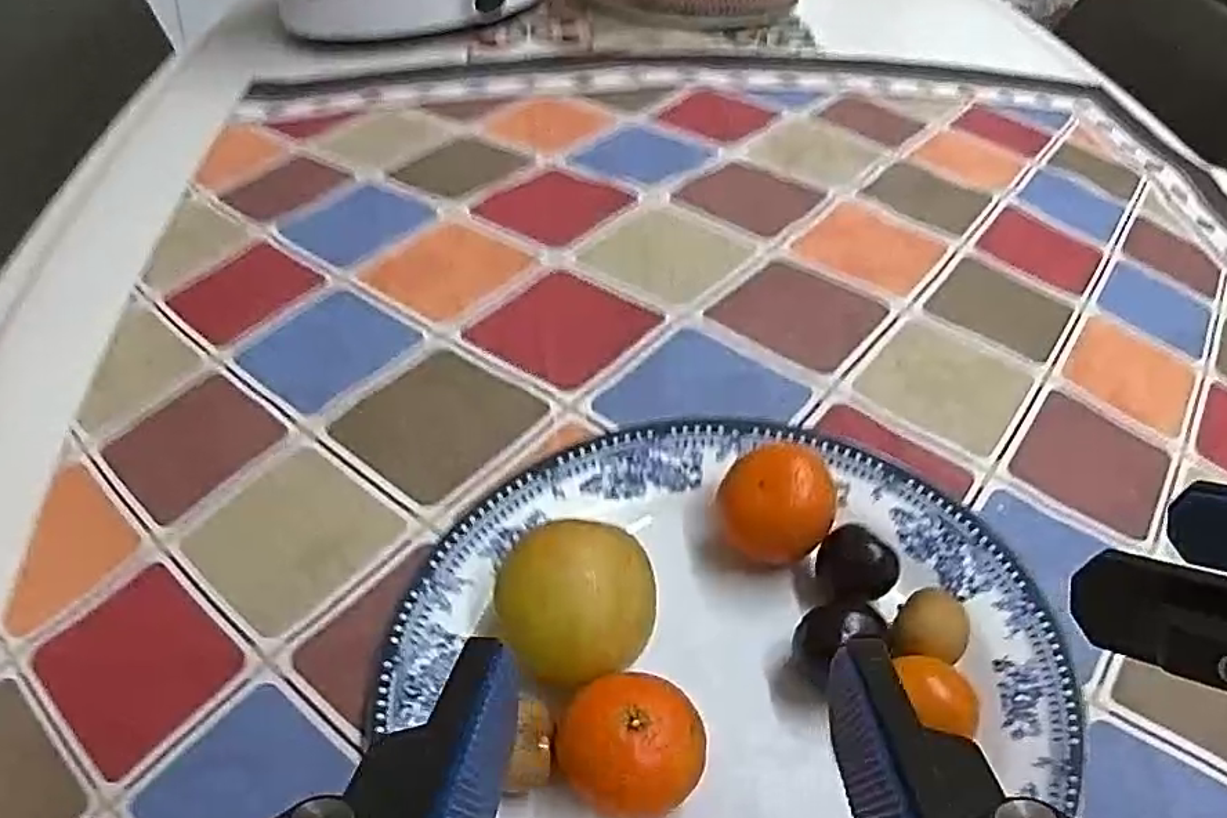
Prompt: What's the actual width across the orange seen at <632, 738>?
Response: Roughly 4.0 cm.

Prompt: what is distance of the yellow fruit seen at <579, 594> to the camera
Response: Roughly 22.6 cm.

